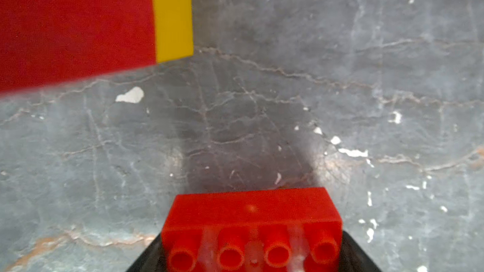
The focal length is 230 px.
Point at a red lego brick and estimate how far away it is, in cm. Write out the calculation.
Pixel: (246, 244)
Opposite edges: (165, 253), (340, 243)
Span in the image = sqrt((340 - 165)^2 + (253 - 243)^2) = 175 px
Physical span ≈ 6.0 cm
Distance from the camera = focal length * physical span / span in the image = 230 * 6.0 / 175 = 7.9 cm
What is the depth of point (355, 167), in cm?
10.5
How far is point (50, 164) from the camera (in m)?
0.10
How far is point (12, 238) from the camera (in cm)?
10.8
